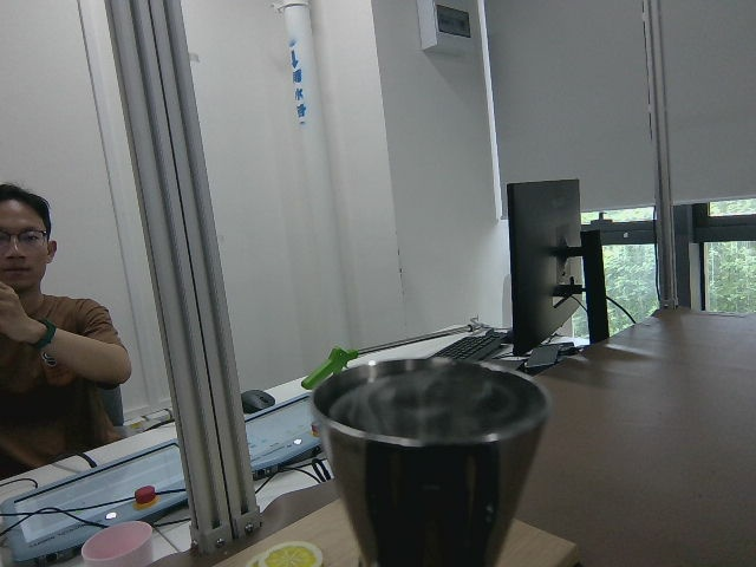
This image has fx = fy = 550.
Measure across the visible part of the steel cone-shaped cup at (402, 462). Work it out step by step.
Physical size: about 3.7 cm
Opposite edges: (330, 462), (530, 462)
Size in the image = 530 - 330 = 200 px
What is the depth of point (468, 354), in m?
1.409
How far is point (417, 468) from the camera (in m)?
0.093
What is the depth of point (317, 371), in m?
1.259
